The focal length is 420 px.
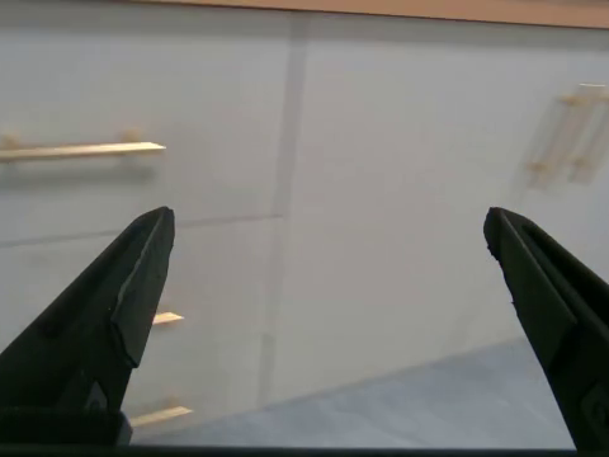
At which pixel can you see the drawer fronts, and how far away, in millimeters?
(88,191), 423 millimeters

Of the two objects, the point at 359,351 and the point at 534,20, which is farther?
the point at 359,351

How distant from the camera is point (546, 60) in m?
0.553

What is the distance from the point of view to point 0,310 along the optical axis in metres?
0.462

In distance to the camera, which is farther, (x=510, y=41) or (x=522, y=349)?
(x=522, y=349)

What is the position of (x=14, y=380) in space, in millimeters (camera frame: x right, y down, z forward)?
(-46, 24, 65)

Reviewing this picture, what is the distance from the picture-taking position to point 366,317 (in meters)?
0.776

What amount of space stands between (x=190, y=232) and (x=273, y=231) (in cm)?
11.0

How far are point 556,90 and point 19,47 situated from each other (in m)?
0.653

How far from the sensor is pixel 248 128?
455 millimetres

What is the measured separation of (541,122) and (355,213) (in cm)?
32.0

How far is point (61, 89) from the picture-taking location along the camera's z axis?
0.360 metres

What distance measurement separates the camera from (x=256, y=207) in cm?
52.2

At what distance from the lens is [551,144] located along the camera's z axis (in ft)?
2.202

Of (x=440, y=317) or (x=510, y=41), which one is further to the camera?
(x=440, y=317)

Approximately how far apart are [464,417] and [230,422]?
0.516 metres

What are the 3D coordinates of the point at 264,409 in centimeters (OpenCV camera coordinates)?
(-8.2, 36.9, 84.8)

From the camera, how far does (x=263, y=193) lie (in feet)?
1.686
